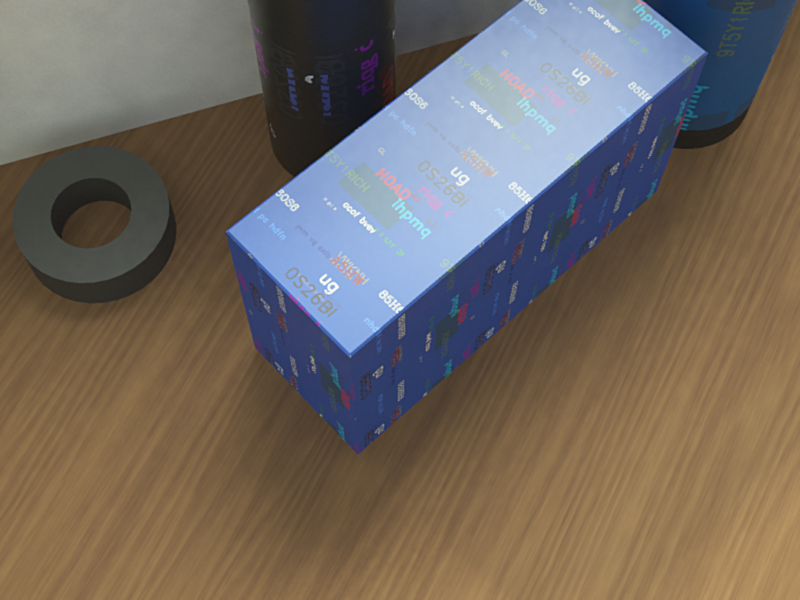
What's the depth of the box at (461, 204) in this frame? In inches, please. 16.7 in
I'd like to know the distance between the surface at (42, 452) and the box at (461, 204). In inches, please. 7.6 in
Is the surface at (244, 53) in excess of 8 in from the lens? Yes
Is it more than 7.2 in from the camera to the surface at (550, 174)? Yes
